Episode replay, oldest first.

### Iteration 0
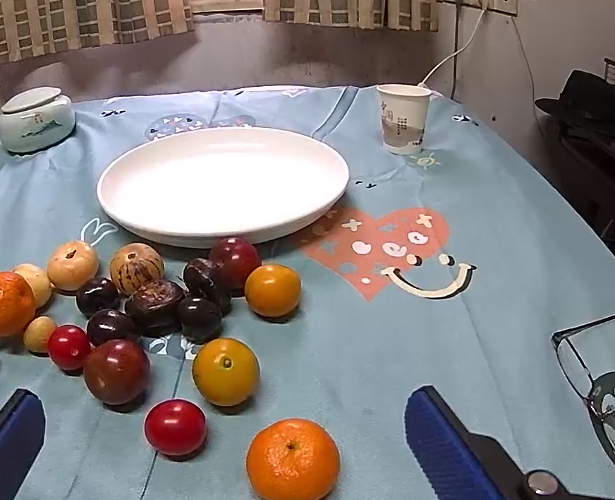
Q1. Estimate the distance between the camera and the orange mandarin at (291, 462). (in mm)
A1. 182 millimetres.

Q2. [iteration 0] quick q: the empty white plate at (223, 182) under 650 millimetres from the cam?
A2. Yes.

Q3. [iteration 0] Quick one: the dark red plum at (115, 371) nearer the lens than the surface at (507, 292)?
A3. Yes.


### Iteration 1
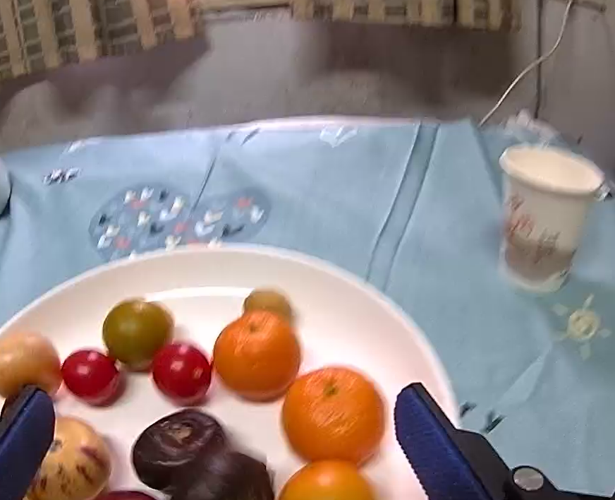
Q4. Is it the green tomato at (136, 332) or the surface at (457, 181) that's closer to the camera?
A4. The green tomato at (136, 332).

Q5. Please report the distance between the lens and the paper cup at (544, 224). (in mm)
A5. 244 millimetres.

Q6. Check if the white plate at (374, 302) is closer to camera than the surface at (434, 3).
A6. Yes.

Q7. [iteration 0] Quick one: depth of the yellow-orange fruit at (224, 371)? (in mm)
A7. 221 millimetres.

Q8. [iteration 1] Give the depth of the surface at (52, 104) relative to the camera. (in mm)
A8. 953 millimetres.

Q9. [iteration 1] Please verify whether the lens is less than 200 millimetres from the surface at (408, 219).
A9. No.

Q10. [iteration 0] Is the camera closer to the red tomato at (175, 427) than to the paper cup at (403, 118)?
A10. Yes.

